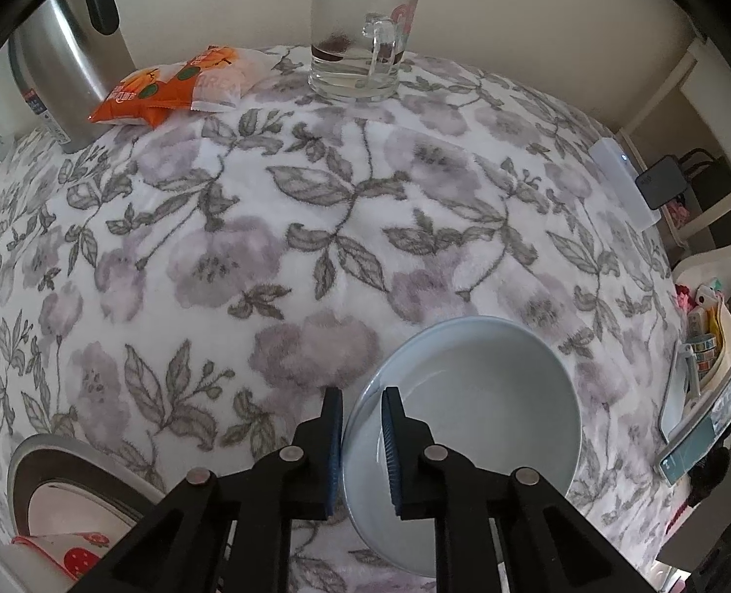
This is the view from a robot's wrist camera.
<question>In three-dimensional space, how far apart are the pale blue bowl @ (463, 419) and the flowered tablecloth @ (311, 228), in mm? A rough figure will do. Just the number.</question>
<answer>138</answer>
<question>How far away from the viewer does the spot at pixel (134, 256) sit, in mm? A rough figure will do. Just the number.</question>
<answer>163</answer>
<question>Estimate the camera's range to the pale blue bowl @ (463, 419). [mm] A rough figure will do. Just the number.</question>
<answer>132</answer>
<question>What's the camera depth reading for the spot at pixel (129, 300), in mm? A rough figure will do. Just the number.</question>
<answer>154</answer>
